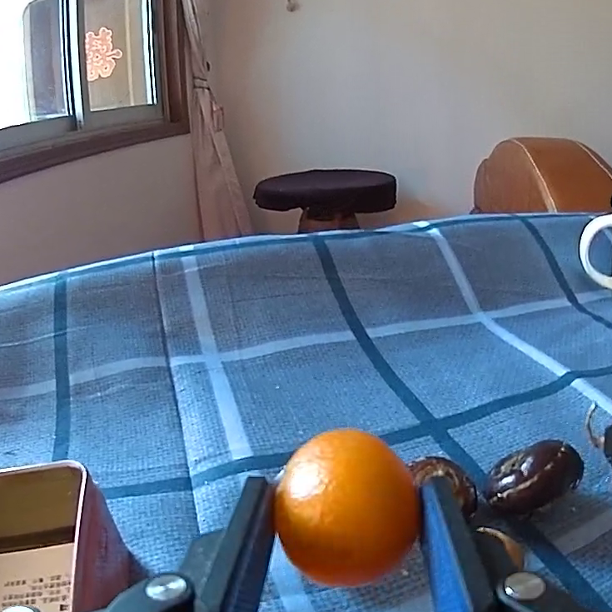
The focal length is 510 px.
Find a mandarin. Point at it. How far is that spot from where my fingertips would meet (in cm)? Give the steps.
Where the fingertips would meet: pixel (343, 494), depth ≈ 13.1 cm
Mandarin: pixel (348, 500), depth ≈ 10.6 cm
Ahead = object depth - fingertip depth = 10.6 - 13.1 = -2.5 cm
Right of the fingertips ≈ 0.1 cm
Down from the fingertips ≈ -0.5 cm
Total distance = sqrt(ahead^2 + right^2 + down^2) = sqrt((-2.5)^2 + 0.1^2 + (-0.5)^2) = 2.6 cm
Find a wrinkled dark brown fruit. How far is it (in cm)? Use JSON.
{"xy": [537, 474], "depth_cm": 19.5}
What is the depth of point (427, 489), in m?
0.11
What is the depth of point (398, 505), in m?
0.11
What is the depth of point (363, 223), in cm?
236.1
